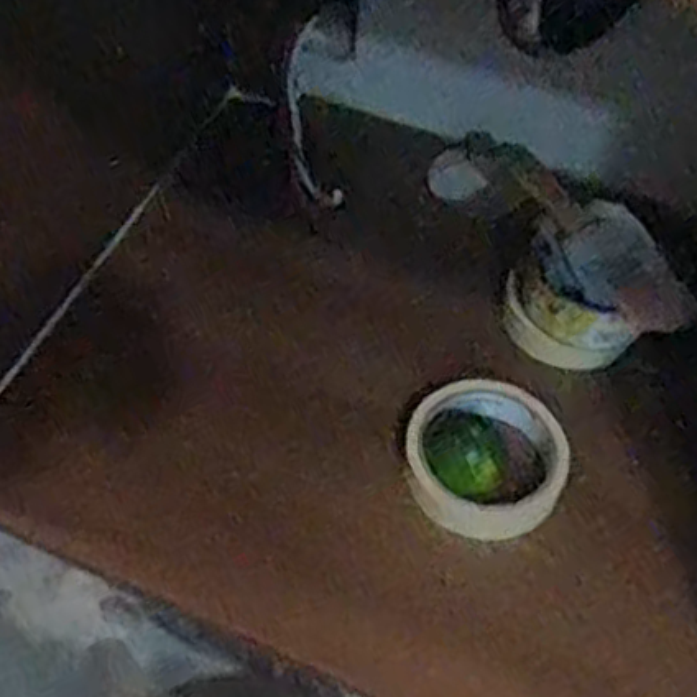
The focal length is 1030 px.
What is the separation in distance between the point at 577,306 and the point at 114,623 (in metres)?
0.428

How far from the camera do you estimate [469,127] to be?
764 mm

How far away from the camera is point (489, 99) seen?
749 mm

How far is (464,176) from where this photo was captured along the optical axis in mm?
791

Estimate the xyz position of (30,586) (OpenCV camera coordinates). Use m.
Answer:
(-0.248, 0.185, 0.800)

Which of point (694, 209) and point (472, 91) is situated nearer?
point (694, 209)

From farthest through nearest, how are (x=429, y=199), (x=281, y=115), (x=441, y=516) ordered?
(x=429, y=199)
(x=281, y=115)
(x=441, y=516)

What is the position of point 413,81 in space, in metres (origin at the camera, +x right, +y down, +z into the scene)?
(0.046, -0.190, 0.726)

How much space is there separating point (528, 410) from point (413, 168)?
24.2 cm

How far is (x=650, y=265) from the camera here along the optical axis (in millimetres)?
628

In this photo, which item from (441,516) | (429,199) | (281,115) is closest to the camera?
(441,516)

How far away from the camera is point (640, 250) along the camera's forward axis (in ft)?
2.069

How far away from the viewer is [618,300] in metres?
0.630

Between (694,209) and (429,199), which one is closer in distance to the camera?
(694,209)

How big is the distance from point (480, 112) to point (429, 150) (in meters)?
0.046

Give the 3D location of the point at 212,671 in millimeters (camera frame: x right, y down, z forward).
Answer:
(-102, 241, 778)

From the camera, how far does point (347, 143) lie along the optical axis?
754mm

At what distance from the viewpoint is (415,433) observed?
0.612 metres

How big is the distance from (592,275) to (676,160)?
86 mm

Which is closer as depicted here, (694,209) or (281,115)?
(694,209)

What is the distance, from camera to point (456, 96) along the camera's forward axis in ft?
2.434

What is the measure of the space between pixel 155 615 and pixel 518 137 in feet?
1.501

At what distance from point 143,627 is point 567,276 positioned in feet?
1.369
